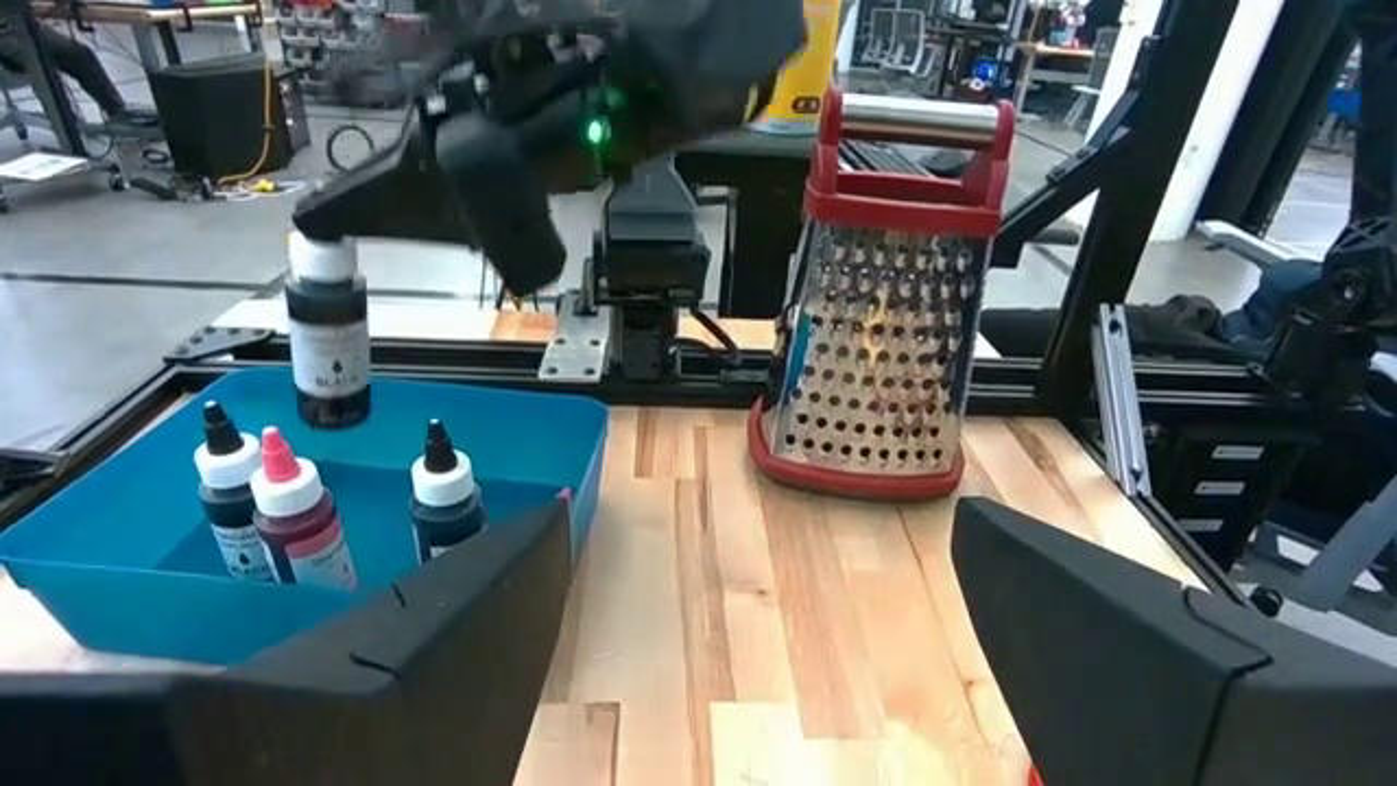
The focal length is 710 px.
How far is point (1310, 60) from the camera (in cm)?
313.3
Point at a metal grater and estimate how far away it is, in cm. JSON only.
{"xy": [865, 413], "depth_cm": 46.4}
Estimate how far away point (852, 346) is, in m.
0.448
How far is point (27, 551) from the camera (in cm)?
32.6
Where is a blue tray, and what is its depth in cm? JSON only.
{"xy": [142, 610], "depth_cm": 32.0}
